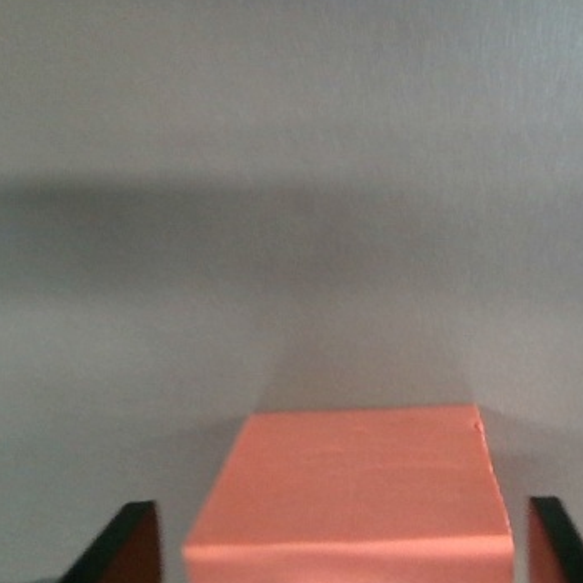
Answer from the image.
What's the camera depth reading for the orange block @ (350, 542), in mm? Answer in JSON.
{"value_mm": 118}
How far sideways must you move the gripper to be aligned with the orange block @ (350, 542), in mm? Answer in JSON. Count right as positive.
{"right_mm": 4}
